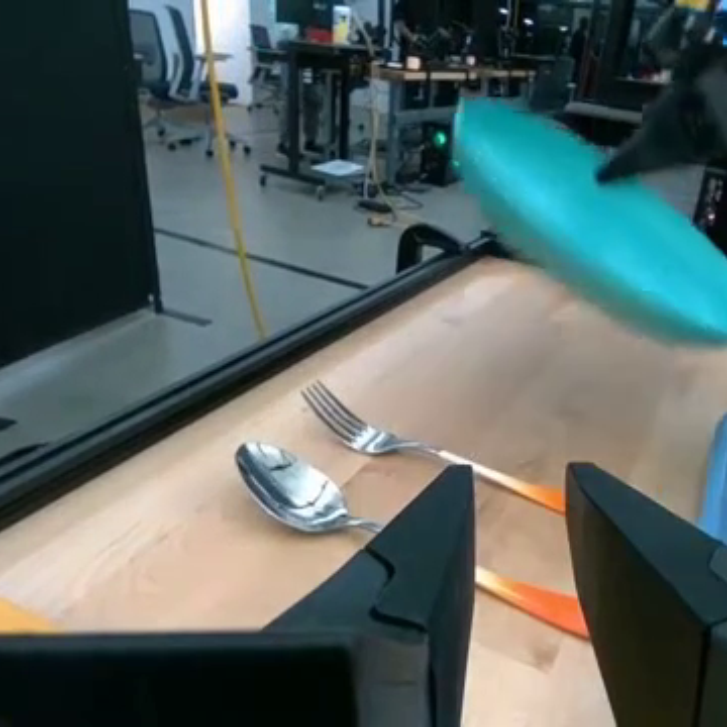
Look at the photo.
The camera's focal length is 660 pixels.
1. From the gripper, is the fork at (370, 441) toward the left or right edge of the image?
left
2. In image coordinates, is the end effector's position left of the spoon at (297, 495)?
nope
3. In this image, which way should the gripper move vertically to get closer to the spoon at (297, 495)? Answer up or down.
down
